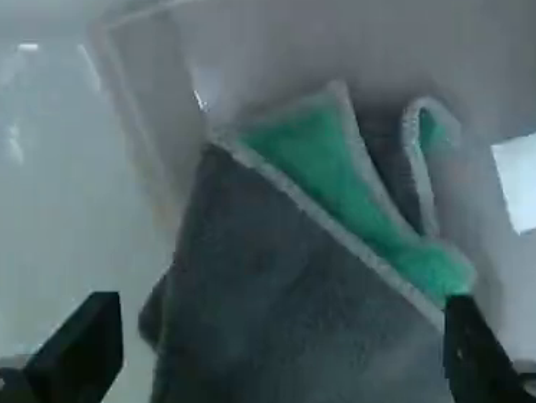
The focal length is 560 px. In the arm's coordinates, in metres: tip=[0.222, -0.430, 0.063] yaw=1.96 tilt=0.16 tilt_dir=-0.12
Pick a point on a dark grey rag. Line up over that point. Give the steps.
Dark grey rag: at (298, 321)
Spot straight below the gripper: (292, 278)
Error right in the image ~ 0.002 m
Error up in the image ~ -0.012 m
Image right, in the arm's axes = (cos(yaw), sin(yaw)) = (cos(1.96), sin(1.96)) = (-0.379, 0.925)
Image up, in the arm's axes = (-sin(yaw), cos(yaw)) = (-0.925, -0.379)
Move = error right * image right + error up * image up = 0.002 * (-0.379, 0.925) + (-0.012) * (-0.925, -0.379) = (0.010, 0.006) m
New position = tip + move = (0.222, -0.430) + (0.010, 0.006) = (0.232, -0.424) m
Length of the move = sqrt(0.010**2 + 0.006**2) = 0.012 m
Lined up before the move (within 0.02 m)? 0.012 < 0.02, so yes
